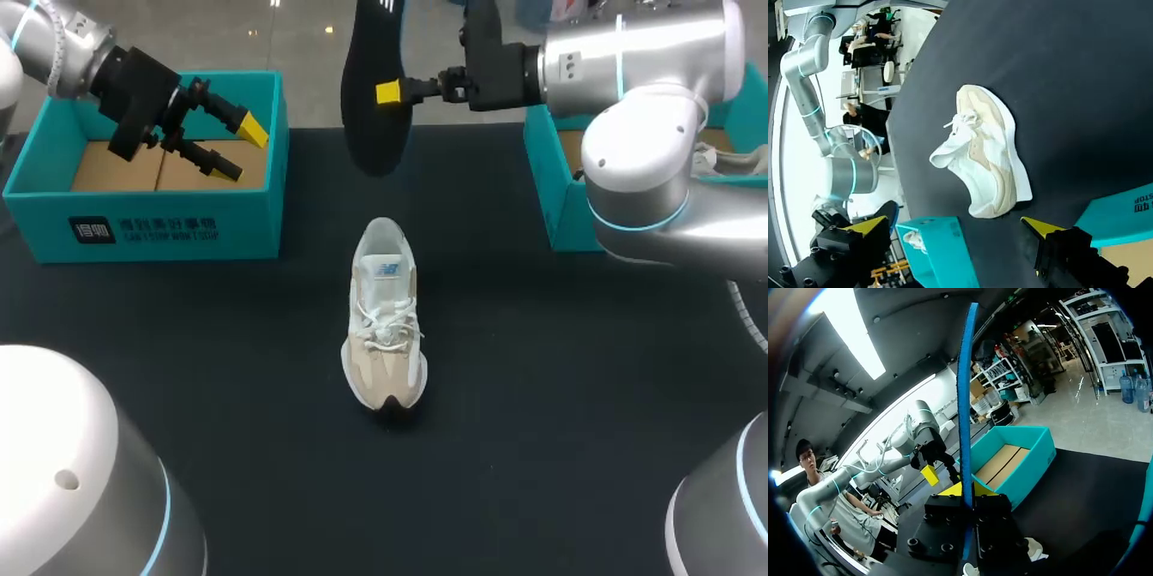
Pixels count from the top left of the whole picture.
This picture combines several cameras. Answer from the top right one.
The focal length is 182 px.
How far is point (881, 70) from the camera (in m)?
3.746
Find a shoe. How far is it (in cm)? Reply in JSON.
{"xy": [986, 156], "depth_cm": 30.4}
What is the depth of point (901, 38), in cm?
301.5
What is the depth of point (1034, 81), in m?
0.295
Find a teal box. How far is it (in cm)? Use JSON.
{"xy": [939, 267], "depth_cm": 48.0}
